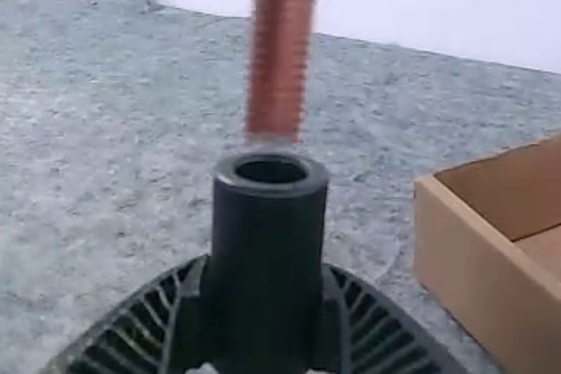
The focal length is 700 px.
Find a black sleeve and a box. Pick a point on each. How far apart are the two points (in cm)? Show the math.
Black sleeve: at (265, 263), depth ≈ 11.4 cm
Box: at (526, 289), depth ≈ 19.4 cm
Gap in the image plane ≈ 7.3 cm
Depth gap = 19.4 - 11.4 = 8.0 cm
Straight-line distance = sqrt(gap in the image plane^2 + depth gap^2) = sqrt(7.3^2 + 8.0^2) = 10.8 cm
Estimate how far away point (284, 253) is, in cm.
11.4
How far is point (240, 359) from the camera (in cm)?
12.0
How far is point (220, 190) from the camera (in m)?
0.117
